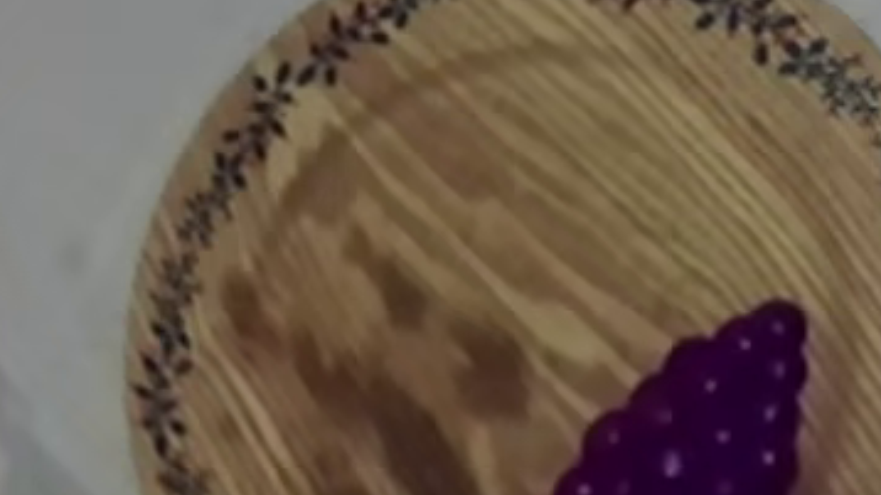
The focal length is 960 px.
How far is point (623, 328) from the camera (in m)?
0.338
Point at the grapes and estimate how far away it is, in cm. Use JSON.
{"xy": [692, 442], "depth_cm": 32.0}
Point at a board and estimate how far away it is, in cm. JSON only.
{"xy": [419, 232], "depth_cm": 35.7}
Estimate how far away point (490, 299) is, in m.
0.348
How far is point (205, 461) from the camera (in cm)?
36.1
